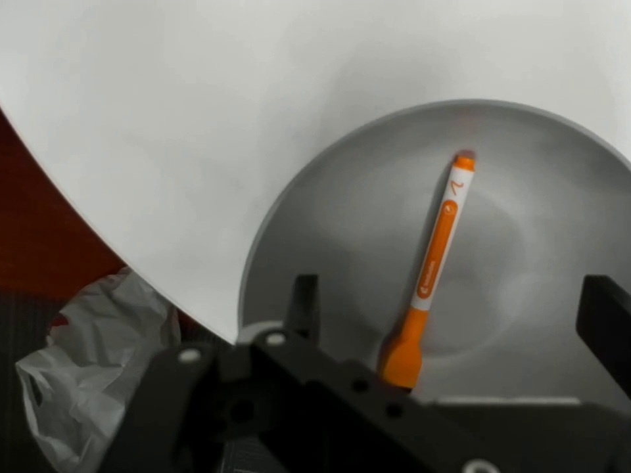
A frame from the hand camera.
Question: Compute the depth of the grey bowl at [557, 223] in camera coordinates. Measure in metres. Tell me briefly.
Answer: Maybe 0.221m.

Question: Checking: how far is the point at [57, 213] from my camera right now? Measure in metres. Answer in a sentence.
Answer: The camera is 1.052m from the point at [57, 213].

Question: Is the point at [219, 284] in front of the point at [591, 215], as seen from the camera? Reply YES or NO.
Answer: NO.

